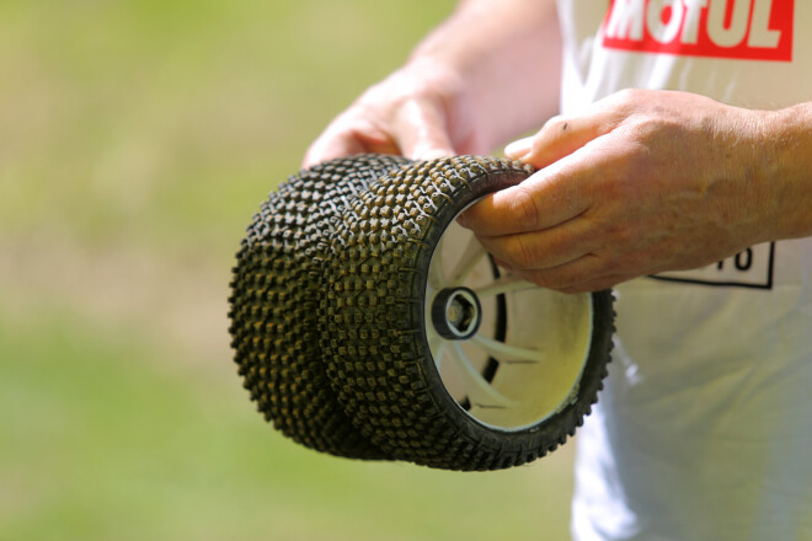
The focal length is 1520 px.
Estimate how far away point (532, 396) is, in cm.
58.3
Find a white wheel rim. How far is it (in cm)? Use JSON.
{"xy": [523, 346], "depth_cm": 59.5}
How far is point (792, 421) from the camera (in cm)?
59.6
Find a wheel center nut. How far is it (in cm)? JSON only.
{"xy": [457, 314], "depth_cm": 55.7}
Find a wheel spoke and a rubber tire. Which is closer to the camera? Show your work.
Wheel spoke: pixel (508, 351), depth ~ 58.6 cm
Rubber tire: pixel (398, 323), depth ~ 52.4 cm
Depths: 52.4 < 58.6
Closer: rubber tire
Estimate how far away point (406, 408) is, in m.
0.534
